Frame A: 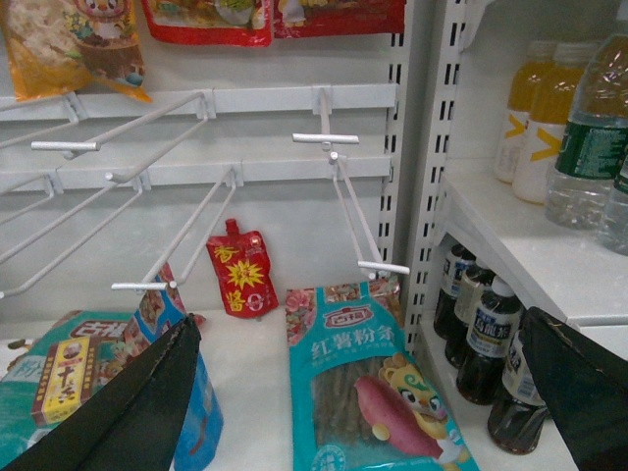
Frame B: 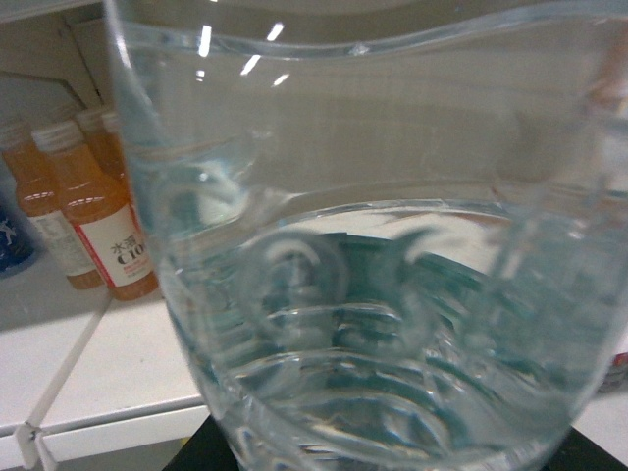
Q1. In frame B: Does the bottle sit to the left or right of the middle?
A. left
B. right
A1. A

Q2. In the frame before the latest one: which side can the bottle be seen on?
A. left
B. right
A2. B

